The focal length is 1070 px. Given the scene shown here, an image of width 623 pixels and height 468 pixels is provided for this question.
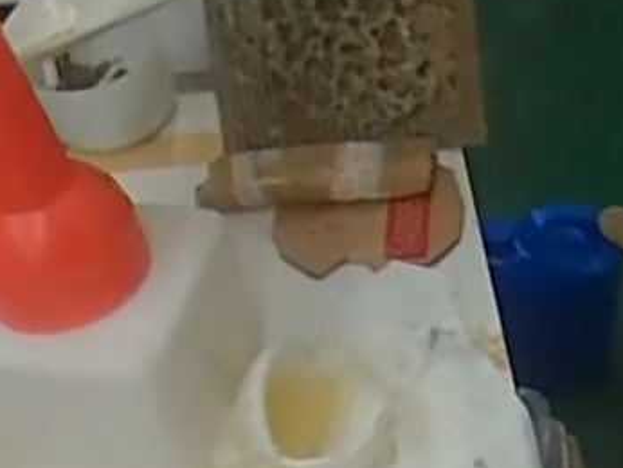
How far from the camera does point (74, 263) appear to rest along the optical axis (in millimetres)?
439

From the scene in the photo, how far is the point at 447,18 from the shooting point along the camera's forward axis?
63.5cm

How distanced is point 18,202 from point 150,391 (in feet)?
0.303

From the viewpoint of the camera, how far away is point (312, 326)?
0.563 m

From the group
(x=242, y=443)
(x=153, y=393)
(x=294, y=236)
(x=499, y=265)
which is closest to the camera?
(x=153, y=393)

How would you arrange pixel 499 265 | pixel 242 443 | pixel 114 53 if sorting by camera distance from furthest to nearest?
pixel 499 265 > pixel 114 53 > pixel 242 443

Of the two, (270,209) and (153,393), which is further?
(270,209)

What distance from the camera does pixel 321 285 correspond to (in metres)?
0.598

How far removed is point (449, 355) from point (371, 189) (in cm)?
13.1

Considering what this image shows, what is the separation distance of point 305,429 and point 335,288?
0.113 metres

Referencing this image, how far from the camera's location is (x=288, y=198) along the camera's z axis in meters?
0.636

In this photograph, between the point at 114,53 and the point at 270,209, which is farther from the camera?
the point at 114,53

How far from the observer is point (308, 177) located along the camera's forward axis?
2.069 ft

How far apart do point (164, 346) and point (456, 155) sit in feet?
0.918

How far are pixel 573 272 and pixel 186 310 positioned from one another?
34.36 inches

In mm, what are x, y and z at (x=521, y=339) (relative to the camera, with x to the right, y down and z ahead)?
(248, 124, 1244)

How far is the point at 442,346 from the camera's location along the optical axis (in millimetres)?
537

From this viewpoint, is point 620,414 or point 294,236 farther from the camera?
point 620,414

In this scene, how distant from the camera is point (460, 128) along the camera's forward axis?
667 millimetres

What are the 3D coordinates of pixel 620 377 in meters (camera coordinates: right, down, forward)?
(0.374, 0.173, 1.269)

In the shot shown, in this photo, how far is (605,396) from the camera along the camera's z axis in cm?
126.5

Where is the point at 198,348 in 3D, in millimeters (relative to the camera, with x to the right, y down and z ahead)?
(-50, 51, 473)

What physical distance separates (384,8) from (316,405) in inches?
10.04
